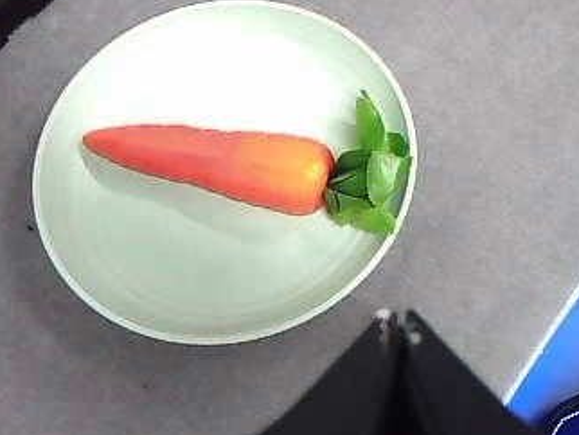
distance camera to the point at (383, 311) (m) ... 0.419
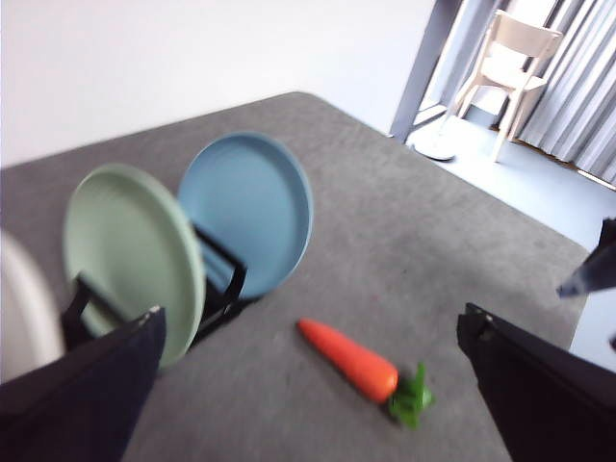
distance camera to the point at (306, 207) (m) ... 0.505
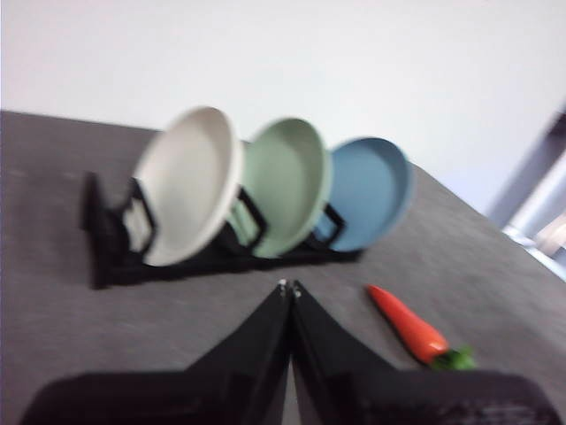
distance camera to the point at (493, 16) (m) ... 1.023
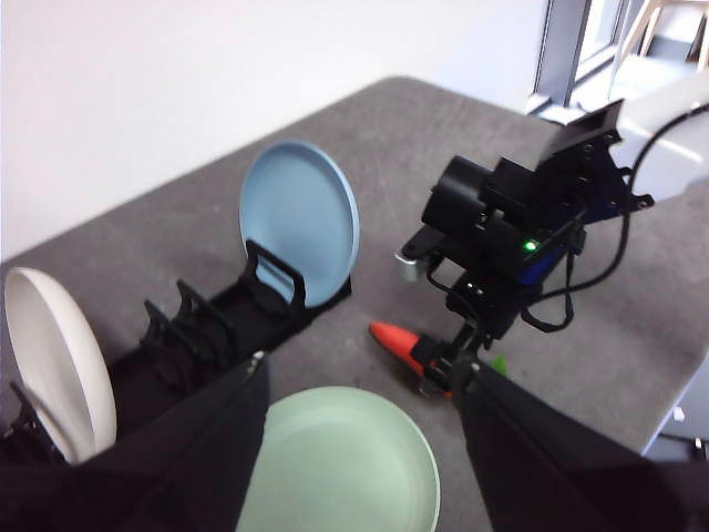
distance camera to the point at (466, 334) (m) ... 0.458
